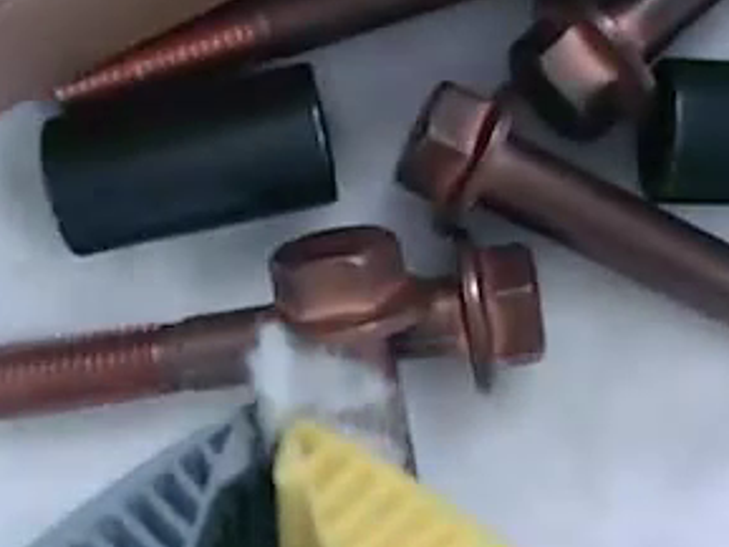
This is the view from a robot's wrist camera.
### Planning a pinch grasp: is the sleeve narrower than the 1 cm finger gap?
no

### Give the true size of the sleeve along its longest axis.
close to 4 cm

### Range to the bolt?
The bolt sits about 14 cm away.

